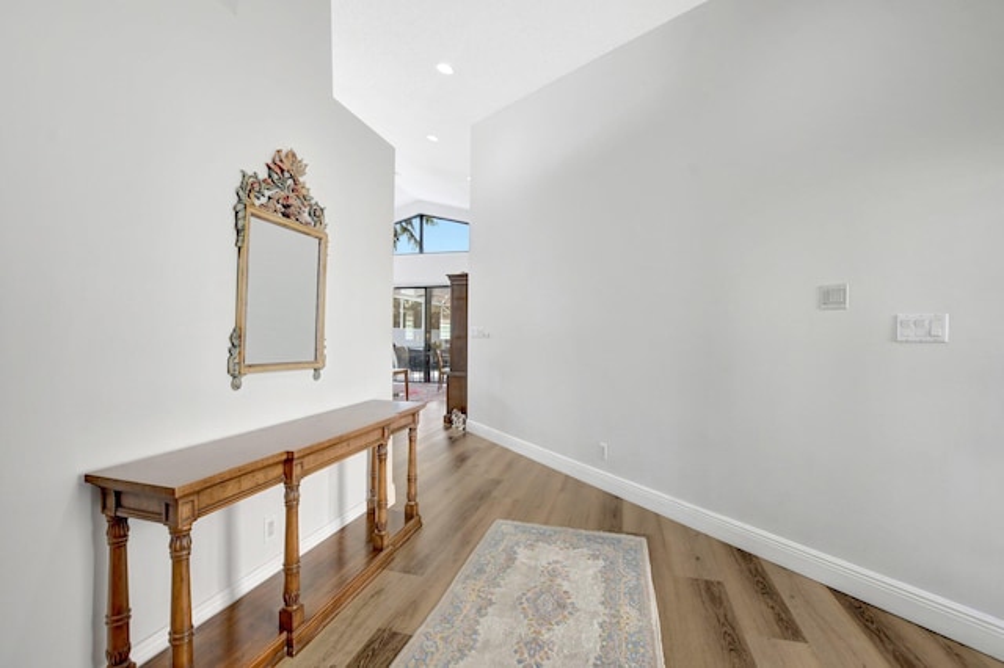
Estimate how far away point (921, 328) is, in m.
1.933
